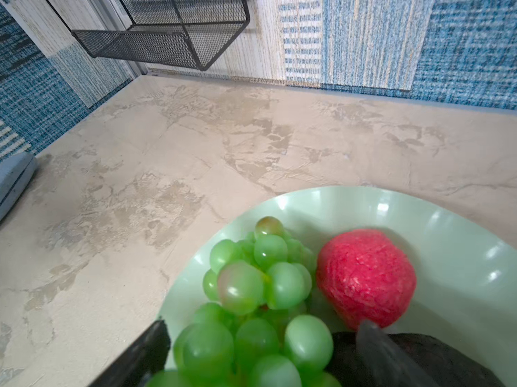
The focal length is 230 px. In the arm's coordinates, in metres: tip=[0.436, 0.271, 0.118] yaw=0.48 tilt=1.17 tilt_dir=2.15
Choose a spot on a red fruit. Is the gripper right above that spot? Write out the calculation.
Red fruit: pixel (366, 273)
Going straight down, the gripper lands at: (291, 369)
Gap right in the picture ≈ 0.055 m
Gap up in the picture ≈ 0.036 m
Picture right, in the arm's axes = (cos(yaw), sin(yaw)) = (cos(0.48), sin(0.48)) = (0.887, 0.462)
Picture up, in the arm's axes = (-sin(yaw), cos(yaw)) = (-0.462, 0.887)
Move = gap right * picture right + gap up * picture up = 0.055 * (0.887, 0.462) + 0.036 * (-0.462, 0.887) = (0.032, 0.057) m
Target = tip + move = (0.436, 0.271) + (0.032, 0.057) = (0.468, 0.328) m
Distance to move = sqrt(0.032^2 + 0.057^2) = 0.065 m
Lined up (within 0.02 m)? 0.065 >= 0.02, so no
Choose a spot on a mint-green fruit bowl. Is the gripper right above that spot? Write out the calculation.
Mint-green fruit bowl: pixel (488, 303)
Going straight down, the gripper lands at: (291, 369)
Gap right in the picture ≈ 0.118 m
Gap up in the picture ≈ 0.021 m
Picture right, in the arm's axes = (cos(yaw), sin(yaw)) = (cos(0.48), sin(0.48)) = (0.887, 0.462)
Picture up, in the arm's axes = (-sin(yaw), cos(yaw)) = (-0.462, 0.887)
Move = gap right * picture right + gap up * picture up = 0.118 * (0.887, 0.462) + 0.021 * (-0.462, 0.887) = (0.095, 0.073) m
Target = tip + move = (0.436, 0.271) + (0.095, 0.073) = (0.531, 0.344) m
Distance to move = sqrt(0.095^2 + 0.073^2) = 0.120 m
Lined up (within 0.02 m)? 0.120 >= 0.02, so no
